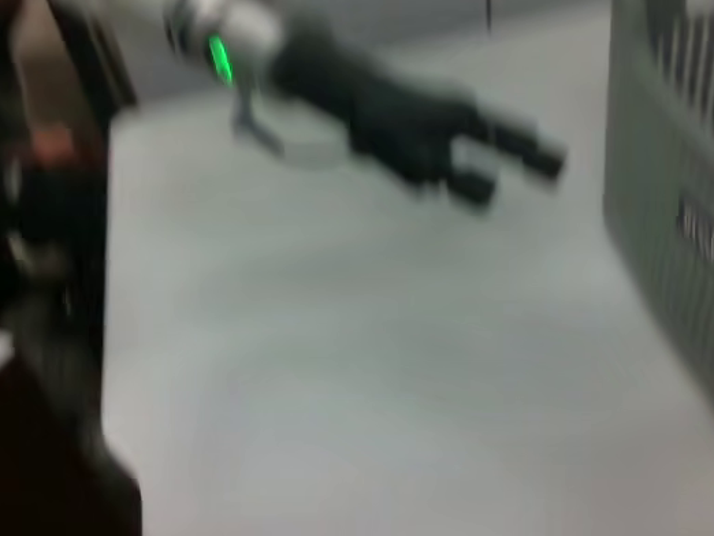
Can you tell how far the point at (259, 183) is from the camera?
70.0 cm
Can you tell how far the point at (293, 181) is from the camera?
69.5 cm
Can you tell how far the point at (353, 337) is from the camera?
54.7 cm
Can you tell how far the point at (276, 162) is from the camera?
72.1 cm
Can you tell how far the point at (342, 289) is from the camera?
58.5 cm
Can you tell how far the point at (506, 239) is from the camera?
59.7 cm
